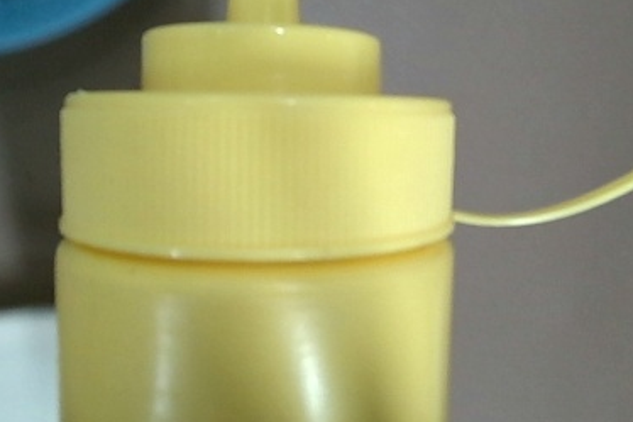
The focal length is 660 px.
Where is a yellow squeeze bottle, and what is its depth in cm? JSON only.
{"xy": [253, 299], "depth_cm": 7.2}
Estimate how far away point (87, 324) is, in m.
0.08
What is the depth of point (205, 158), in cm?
7.0
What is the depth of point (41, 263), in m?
0.27
